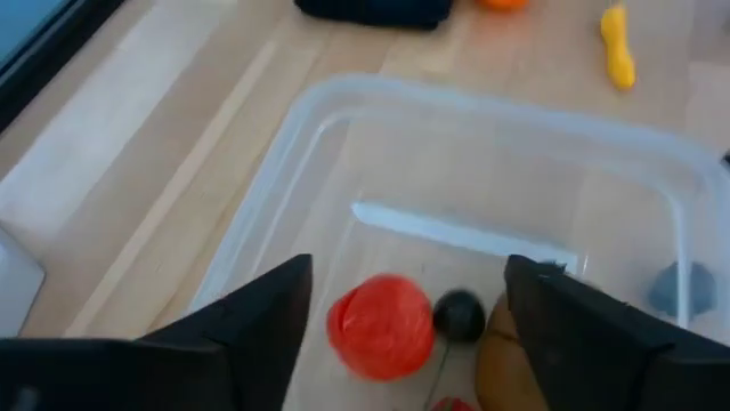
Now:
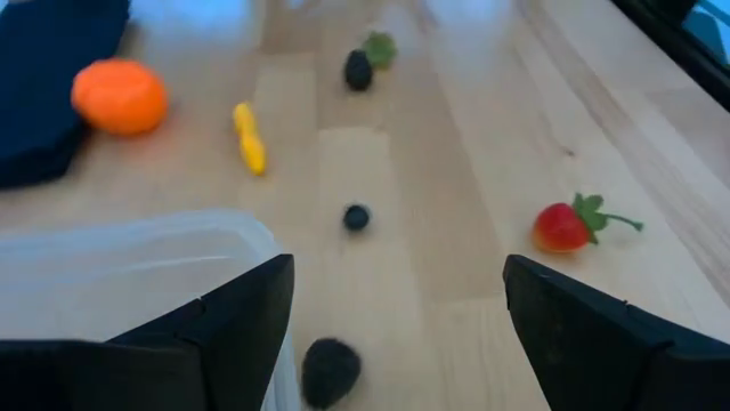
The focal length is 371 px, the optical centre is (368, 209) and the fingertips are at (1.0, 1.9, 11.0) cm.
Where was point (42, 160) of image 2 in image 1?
[434, 12]
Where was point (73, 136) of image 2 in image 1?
out of view
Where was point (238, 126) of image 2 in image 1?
[612, 32]
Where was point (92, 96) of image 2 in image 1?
out of view
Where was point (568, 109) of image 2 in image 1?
out of view
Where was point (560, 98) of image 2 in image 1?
out of view
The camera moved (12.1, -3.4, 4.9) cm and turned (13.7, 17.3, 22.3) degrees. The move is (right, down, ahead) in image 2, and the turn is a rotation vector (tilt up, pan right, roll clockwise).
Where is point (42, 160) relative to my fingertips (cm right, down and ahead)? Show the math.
In image 1: (434, 12)
Lens distortion: small
Without the rotation = (434, 12) rotated by (-13.7, -17.3, -22.3) degrees = (265, 122)
Disparity in x = 265 - 42 = 223 px
Pixels from centre = 265 - 368 = -103 px
Depth = (focal length * move right - pixels from centre * move ahead) / disparity = (371 * 12.1 - (-103) * 4.9) / 223 = (4489.1 - (-504.7)) / 223 = 4993.8 / 223 = 22.4 cm
Right of the camera: about -20.0 cm
Down from the camera: about -3.0 cm
From the fingertips = (right, down, depth) - fingertips = (-20.0, -3.0, 22.4) - (1.0, 1.9, 11.0) = (-21.0, -4.9, 11.4) cm
Between the fingers? no
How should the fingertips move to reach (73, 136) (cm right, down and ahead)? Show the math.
In image 1: out of view, so can't triangulate
Estimated depth: about 23.6 cm
Right of the camera: about -19.1 cm
Down from the camera: about -4.7 cm
From the fingertips = (right, down, depth) - fingertips = (-19.1, -4.7, 23.6) - (1.0, 1.9, 11.0) = (-20.1, -6.6, 12.6) cm
Between the fingers? no
